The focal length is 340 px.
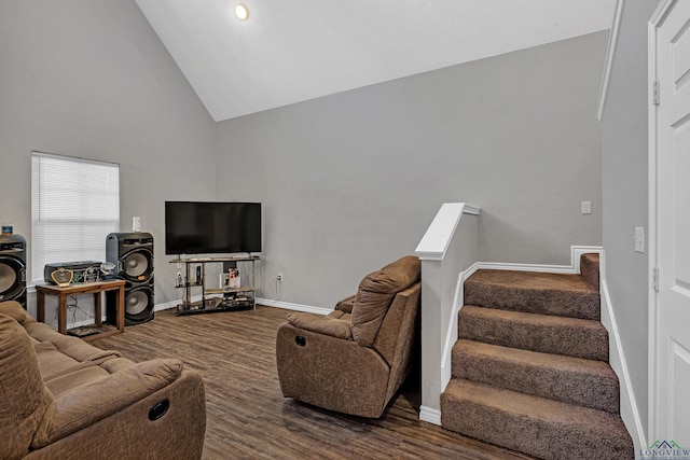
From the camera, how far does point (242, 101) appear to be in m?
5.24

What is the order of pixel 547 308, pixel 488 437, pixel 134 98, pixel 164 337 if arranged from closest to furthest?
pixel 488 437 < pixel 547 308 < pixel 164 337 < pixel 134 98

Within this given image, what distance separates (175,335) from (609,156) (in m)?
4.37

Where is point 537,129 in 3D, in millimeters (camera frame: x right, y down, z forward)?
(1991, -1037, 3510)

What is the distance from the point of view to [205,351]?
3.40 m

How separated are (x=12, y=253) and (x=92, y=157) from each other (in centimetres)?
148

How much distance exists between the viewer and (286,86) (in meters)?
4.76

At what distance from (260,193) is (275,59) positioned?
190 cm

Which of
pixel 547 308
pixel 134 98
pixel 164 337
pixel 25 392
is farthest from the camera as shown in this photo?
pixel 134 98

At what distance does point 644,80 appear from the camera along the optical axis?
158cm

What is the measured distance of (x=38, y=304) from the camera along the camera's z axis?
3.72m

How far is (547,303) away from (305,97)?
3895 mm

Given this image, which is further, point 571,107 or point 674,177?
point 571,107

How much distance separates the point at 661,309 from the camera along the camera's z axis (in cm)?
139

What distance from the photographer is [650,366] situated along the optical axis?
147 centimetres

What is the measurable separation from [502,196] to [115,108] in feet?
16.2

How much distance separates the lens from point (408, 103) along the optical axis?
413 centimetres

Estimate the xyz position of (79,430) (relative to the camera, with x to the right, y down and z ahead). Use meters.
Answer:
(-0.93, 0.70, 1.19)

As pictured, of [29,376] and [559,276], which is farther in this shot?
[559,276]

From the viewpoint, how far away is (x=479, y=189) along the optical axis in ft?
12.4

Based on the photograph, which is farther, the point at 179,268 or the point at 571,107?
the point at 179,268

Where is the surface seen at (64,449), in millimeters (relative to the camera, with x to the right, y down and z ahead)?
(-938, 735, 1133)

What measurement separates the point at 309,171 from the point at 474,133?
222 centimetres
